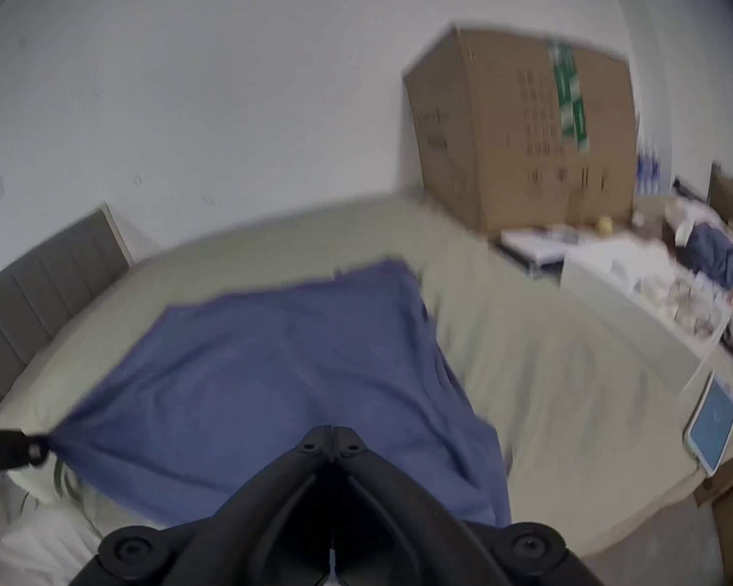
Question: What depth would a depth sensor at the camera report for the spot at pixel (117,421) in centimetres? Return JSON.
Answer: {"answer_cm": 28.6}

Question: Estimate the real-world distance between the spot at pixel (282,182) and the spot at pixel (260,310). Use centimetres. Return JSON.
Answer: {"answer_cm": 83.9}

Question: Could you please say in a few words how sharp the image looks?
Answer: Rather soft and blurry.

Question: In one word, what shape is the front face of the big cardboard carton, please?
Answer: Rectangular

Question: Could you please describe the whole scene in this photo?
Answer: A piece of blue fabric is spread out on a bed with a pale green sheet, and a dark gripper is visible at the bottom edge. A large cardboard box stands on the bed near a white wall, with a white open box of small items to the right. Part of a grey headboard can be seen on the left.

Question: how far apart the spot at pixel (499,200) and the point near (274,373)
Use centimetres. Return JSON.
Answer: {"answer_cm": 60.2}

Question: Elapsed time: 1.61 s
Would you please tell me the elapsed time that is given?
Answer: The elapsed time is 1.61 s.

